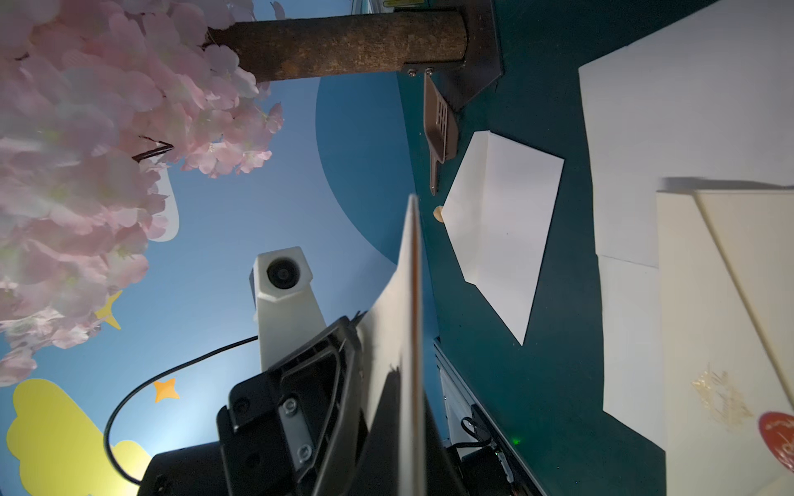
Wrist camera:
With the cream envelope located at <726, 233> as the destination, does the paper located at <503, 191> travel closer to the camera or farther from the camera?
closer
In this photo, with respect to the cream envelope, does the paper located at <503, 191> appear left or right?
left
